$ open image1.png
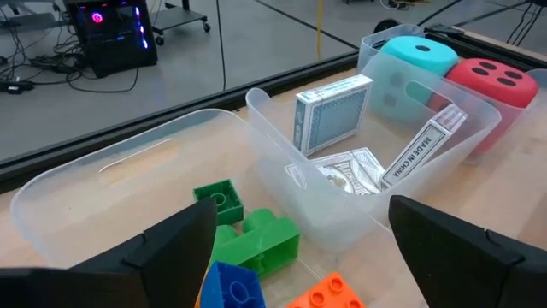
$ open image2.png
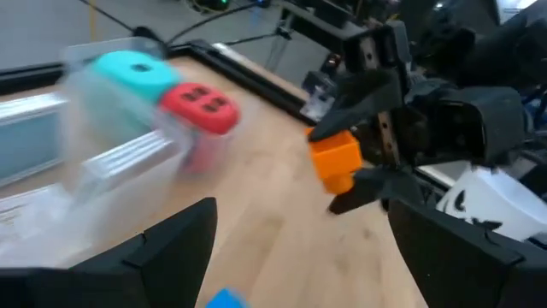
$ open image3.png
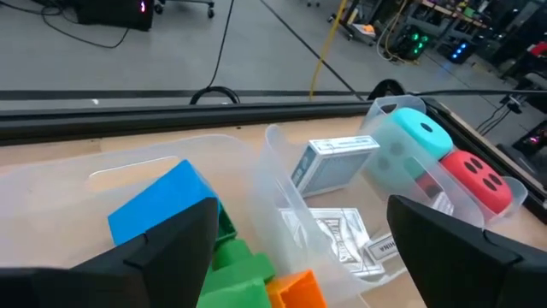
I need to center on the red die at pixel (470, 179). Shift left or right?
Right, as far as I can tell.
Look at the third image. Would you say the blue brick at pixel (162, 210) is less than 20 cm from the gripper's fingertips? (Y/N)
Y
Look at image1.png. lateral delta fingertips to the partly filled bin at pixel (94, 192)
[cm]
Best guess: 17.2 cm left.
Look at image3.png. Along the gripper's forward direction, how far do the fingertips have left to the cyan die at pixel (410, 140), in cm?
Around 20.8 cm to go.
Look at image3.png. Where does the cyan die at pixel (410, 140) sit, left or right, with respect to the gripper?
Right, that's it.
